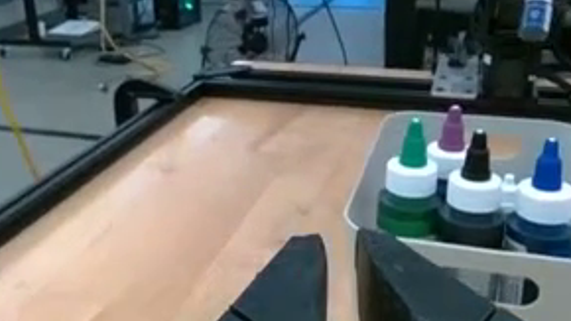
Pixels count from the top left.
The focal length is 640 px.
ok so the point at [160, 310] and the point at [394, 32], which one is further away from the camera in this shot the point at [394, 32]
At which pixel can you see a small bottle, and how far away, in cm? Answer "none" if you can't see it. [540, 4], 43.4 cm
